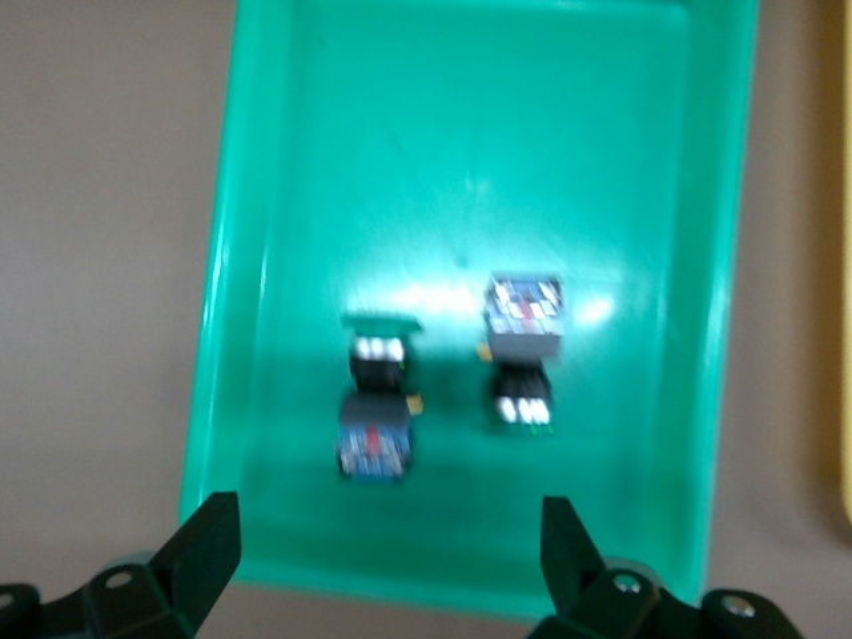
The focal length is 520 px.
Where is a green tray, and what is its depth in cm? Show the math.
Pixel: (418, 147)
Edge pixels: (209, 269), (727, 317)
Apparent size = √((727 - 209)² + (317 - 269)²) = 520 px
Real size ≈ 25.0 cm
Depth = focal length · real size / apparent size = 520 · 25.0 / 520 = 25.0 cm
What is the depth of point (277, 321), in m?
0.28
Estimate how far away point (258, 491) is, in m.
0.27
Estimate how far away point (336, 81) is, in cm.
27.6
